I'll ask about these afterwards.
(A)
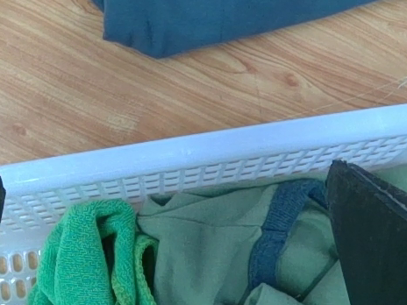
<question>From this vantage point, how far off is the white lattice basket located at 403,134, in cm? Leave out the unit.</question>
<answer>28.7</answer>
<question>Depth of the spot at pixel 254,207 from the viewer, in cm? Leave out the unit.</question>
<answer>31.2</answer>
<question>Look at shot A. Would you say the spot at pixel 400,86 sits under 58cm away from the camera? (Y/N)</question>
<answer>Y</answer>
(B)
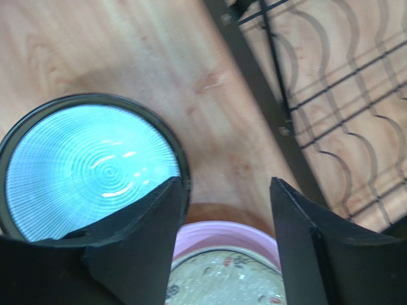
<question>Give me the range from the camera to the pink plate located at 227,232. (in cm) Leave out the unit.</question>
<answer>25.4</answer>
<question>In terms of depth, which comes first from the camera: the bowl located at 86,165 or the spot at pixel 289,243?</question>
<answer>spot at pixel 289,243</answer>
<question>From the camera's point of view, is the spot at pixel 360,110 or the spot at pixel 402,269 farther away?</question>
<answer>spot at pixel 360,110</answer>
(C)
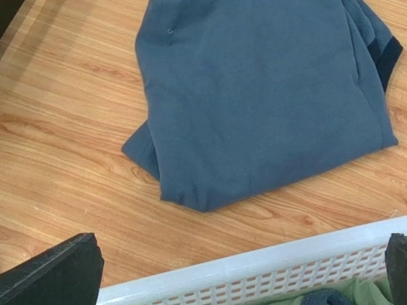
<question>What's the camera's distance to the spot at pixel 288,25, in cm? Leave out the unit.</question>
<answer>47.1</answer>
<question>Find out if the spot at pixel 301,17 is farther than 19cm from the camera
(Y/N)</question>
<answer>Y</answer>
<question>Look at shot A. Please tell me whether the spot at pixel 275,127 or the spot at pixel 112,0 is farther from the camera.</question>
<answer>spot at pixel 112,0</answer>
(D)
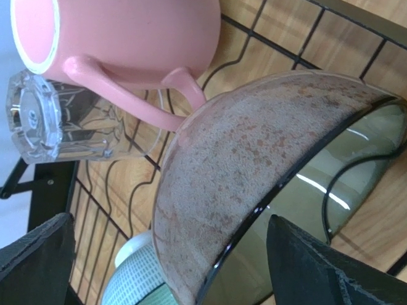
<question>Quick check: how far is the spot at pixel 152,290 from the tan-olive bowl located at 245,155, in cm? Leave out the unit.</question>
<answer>13.4</answer>
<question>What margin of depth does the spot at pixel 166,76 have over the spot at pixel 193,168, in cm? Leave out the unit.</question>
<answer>10.4</answer>
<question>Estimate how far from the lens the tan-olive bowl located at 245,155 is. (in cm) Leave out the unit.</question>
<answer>13.2</answer>
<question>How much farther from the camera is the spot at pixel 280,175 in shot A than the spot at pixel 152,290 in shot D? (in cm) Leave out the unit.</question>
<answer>9.4</answer>
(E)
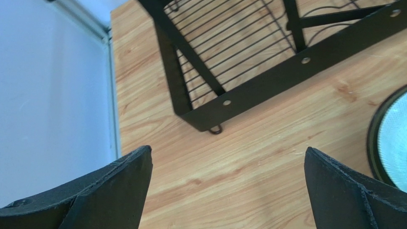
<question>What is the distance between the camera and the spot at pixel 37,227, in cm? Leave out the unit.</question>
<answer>6.4</answer>
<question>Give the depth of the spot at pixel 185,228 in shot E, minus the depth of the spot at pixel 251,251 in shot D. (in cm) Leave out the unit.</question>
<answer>11.9</answer>
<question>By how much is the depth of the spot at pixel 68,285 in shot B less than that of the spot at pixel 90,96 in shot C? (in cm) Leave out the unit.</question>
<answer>42.3</answer>
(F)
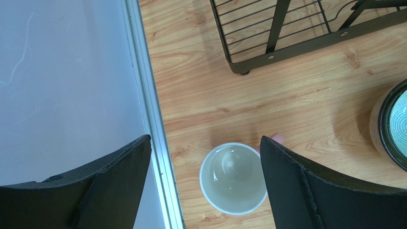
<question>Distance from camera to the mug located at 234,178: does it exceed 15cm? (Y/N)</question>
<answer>Y</answer>
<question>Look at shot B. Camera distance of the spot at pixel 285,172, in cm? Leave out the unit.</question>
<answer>27.8</answer>
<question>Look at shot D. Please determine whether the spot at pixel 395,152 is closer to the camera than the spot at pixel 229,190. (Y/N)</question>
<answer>N</answer>
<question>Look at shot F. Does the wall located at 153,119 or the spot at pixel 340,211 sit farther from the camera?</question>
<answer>wall located at 153,119</answer>
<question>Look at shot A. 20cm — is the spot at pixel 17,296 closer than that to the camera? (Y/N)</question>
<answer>N</answer>
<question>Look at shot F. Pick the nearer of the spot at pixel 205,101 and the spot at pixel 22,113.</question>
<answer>spot at pixel 22,113</answer>
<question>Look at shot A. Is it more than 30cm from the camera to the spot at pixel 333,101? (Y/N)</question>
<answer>Y</answer>
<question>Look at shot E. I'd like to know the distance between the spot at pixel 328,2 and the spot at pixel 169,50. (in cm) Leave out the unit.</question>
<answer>23.4</answer>
